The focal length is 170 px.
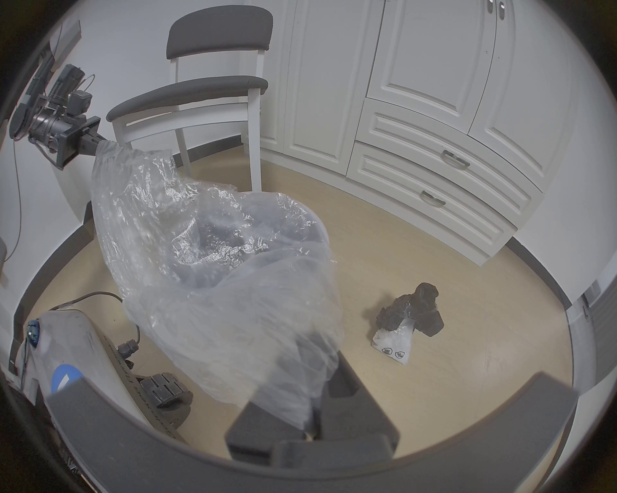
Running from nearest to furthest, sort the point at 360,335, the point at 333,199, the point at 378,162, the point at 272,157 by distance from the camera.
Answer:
1. the point at 360,335
2. the point at 378,162
3. the point at 333,199
4. the point at 272,157

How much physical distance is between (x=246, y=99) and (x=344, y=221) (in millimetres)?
519

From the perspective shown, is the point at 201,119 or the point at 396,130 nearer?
the point at 201,119

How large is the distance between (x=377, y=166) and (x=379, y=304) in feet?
1.836

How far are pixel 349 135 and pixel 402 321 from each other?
715 millimetres

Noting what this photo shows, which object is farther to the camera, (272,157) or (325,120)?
(272,157)

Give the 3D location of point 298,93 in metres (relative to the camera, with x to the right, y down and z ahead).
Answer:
(-0.053, -0.722, 0.611)

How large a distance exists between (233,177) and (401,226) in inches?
34.57

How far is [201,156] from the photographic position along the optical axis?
0.980 meters

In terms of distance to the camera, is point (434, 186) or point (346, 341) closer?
point (346, 341)

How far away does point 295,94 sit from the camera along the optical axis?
0.620 meters

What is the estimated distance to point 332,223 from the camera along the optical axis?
2.091 ft

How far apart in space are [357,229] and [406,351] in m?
0.445

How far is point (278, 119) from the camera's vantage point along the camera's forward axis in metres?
0.755

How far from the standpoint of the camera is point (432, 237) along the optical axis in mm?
665

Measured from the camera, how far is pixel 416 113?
1.396ft

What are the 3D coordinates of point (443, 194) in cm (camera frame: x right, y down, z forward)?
(53.9, -20.8, 53.9)

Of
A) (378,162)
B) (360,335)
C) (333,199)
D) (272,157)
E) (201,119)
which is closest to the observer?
(201,119)

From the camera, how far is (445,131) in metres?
0.402

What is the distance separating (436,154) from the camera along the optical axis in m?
0.467

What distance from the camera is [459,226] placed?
1.829ft

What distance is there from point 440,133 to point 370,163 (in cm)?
31.0

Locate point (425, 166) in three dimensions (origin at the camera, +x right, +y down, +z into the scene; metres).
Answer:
(0.445, -0.308, 0.518)
